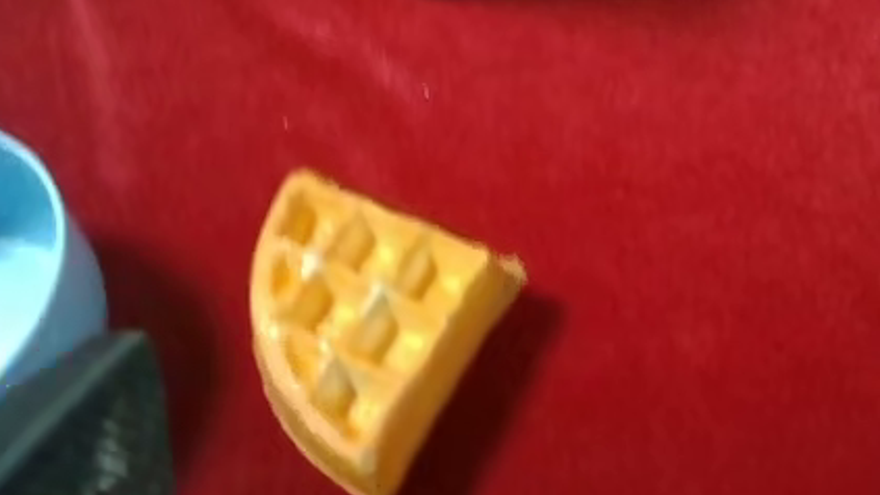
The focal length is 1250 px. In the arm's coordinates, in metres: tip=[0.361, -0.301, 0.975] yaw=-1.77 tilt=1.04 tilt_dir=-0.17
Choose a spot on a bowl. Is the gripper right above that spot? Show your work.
Bowl: pixel (19, 277)
Where the gripper would land: below the picture
Offset right in the picture: about -0.210 m
Offset up in the picture: about 0.157 m
Picture right, in the arm's axes = (cos(yaw), sin(yaw)) = (cos(-1.77), sin(-1.77)) = (-0.198, -0.980)
Picture up, in the arm's axes = (-sin(yaw), cos(yaw)) = (0.980, -0.198)
Move = offset right * picture right + offset up * picture up = -0.210 * (-0.198, -0.980) + 0.157 * (0.980, -0.198) = (0.195, 0.175) m
Goal = tip + move = (0.361, -0.301) + (0.195, 0.175) = (0.556, -0.126) m
Length of the move = sqrt(0.195^2 + 0.175^2) = 0.262 m
Lined up (within 0.02 m)? 0.262 >= 0.02, so no
